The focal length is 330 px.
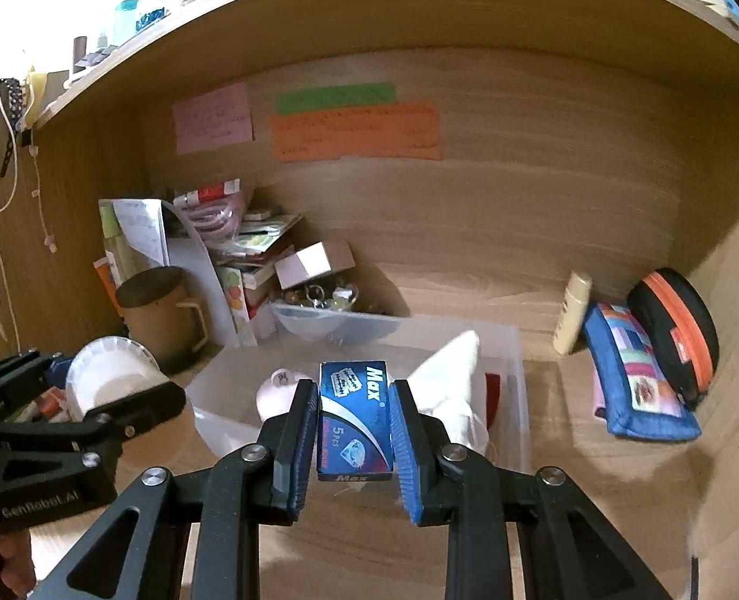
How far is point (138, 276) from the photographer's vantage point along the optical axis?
334 mm

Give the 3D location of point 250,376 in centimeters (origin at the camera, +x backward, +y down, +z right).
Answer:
(-30.8, 7.7, -11.8)

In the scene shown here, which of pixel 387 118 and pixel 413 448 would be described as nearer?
pixel 413 448

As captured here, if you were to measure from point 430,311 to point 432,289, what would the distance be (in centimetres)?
3.1

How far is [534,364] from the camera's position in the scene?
335mm

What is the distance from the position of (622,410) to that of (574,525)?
22.4cm

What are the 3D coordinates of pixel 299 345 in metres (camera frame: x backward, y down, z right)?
(-0.381, 0.053, -0.083)

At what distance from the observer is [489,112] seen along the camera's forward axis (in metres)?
0.288

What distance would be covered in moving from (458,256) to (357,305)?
13.8cm

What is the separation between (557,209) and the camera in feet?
1.030

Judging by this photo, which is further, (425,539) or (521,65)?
(521,65)

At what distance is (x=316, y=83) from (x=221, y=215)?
0.188m

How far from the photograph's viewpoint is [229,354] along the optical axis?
278 millimetres

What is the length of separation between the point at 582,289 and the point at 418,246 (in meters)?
0.196

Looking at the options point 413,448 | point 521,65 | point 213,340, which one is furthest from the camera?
point 213,340

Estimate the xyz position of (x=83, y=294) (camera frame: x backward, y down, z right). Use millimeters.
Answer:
(-331, -12, -396)

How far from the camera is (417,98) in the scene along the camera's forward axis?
0.302 m

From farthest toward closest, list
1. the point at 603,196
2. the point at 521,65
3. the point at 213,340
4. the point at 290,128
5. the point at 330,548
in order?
the point at 213,340
the point at 290,128
the point at 603,196
the point at 521,65
the point at 330,548

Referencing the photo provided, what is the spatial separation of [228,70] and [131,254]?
0.839ft

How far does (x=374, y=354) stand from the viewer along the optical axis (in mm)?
363

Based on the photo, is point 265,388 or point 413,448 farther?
point 265,388

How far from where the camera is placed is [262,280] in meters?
0.359

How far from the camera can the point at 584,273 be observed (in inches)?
12.12
